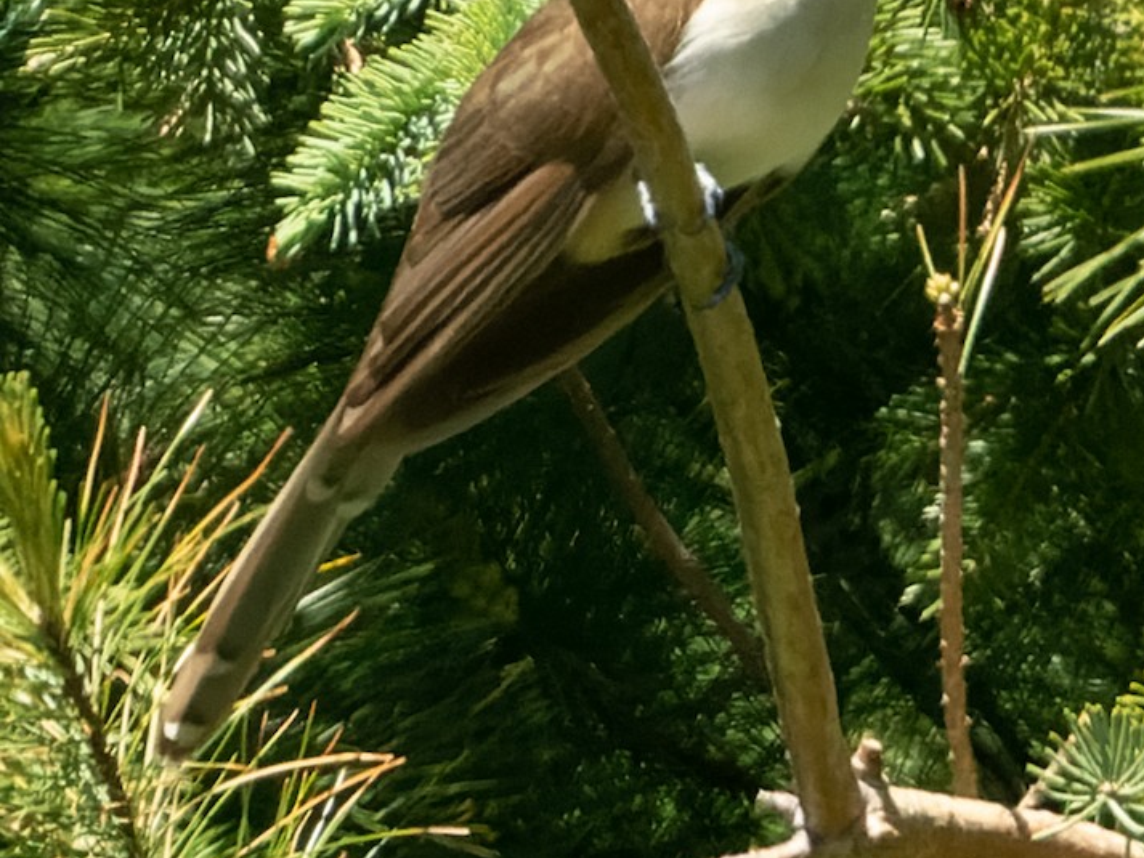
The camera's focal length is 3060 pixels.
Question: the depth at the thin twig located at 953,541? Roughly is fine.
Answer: About 67 cm.

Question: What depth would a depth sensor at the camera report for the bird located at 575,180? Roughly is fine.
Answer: About 77 cm.

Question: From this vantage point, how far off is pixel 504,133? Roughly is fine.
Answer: Its depth is about 76 cm.

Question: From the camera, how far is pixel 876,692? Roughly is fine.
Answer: I'd estimate 86 cm.

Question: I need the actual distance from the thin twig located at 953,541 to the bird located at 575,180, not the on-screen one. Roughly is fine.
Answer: I get 15 cm.

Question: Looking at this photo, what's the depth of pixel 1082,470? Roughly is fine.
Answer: Depth: 81 cm.

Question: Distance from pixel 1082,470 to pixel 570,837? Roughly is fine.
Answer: Approximately 17 cm.

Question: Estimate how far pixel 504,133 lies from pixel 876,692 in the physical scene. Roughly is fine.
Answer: They're about 21 cm apart.

